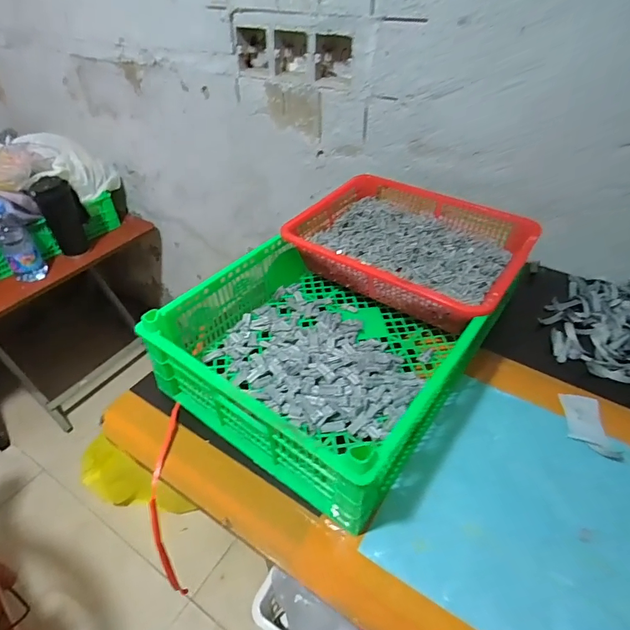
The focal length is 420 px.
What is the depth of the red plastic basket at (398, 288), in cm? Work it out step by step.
Endpoints: (290, 219), (496, 308)
Real size ≈ 32.5 cm
Size in the image = √((496 - 290)² + (308 - 219)²) = 224 px
Distance = focal length · real size / size in the image = 420 · 32.5 / 224 = 60.9 cm
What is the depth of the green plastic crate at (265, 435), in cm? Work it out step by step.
Endpoints: (142, 315), (398, 475)
Real size ≈ 37.9 cm
Size in the image = √((398 - 142)² + (475 - 315)²) = 302 px
Distance = focal length · real size / size in the image = 420 · 37.9 / 302 = 52.7 cm
